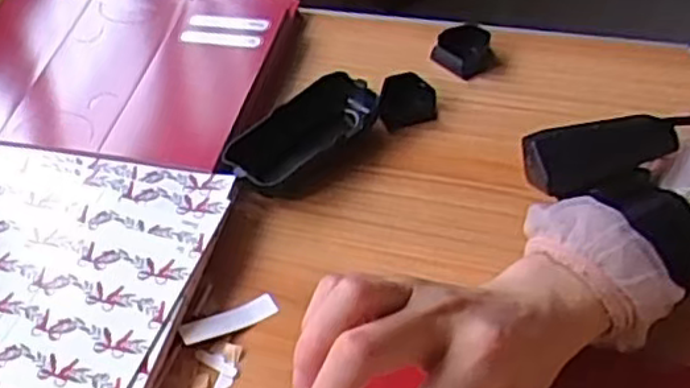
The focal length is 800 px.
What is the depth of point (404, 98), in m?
0.546
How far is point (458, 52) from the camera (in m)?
0.568
